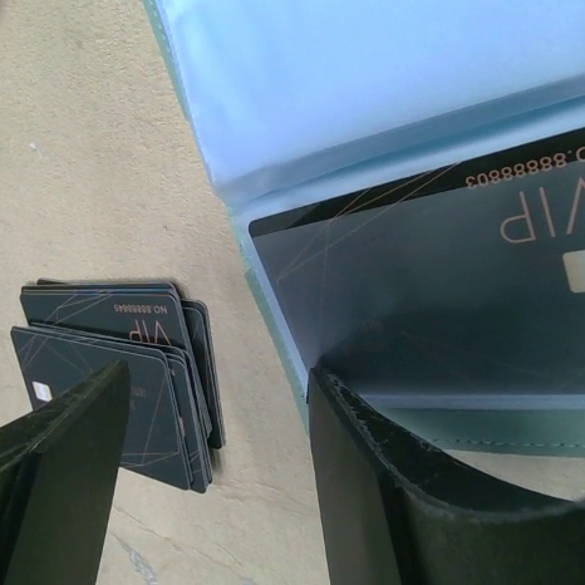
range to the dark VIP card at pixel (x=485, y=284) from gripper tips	7.2 centimeters
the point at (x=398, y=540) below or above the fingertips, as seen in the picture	below
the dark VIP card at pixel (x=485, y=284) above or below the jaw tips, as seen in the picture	above
